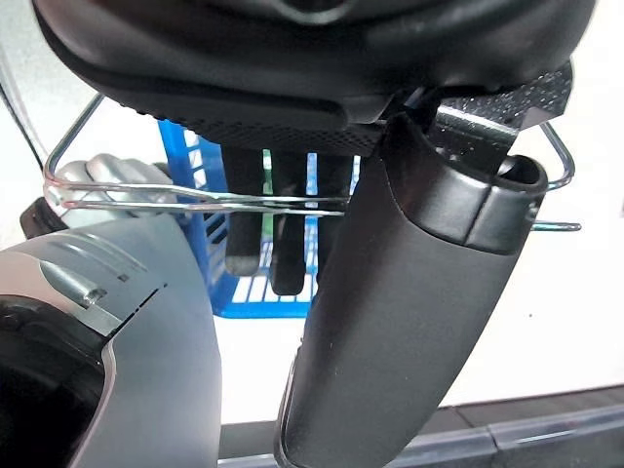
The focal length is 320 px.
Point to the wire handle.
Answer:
[224,208]

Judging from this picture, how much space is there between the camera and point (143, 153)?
1.945ft

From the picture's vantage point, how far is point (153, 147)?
594mm

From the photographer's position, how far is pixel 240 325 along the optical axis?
0.68 m
